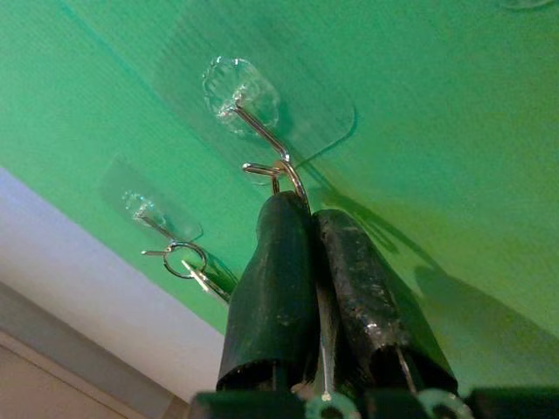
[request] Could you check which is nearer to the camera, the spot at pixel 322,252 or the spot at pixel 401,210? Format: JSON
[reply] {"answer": "spot at pixel 322,252"}
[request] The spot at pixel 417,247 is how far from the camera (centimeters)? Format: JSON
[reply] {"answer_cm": 11.0}
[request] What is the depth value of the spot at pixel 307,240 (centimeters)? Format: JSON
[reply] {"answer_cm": 7.8}
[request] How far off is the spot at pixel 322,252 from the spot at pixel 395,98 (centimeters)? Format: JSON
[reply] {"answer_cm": 4.0}
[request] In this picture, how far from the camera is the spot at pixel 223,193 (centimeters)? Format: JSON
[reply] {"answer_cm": 13.6}
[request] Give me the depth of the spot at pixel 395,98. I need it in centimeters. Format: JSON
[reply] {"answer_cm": 8.3}
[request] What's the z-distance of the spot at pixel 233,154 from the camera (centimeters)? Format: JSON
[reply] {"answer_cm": 11.6}
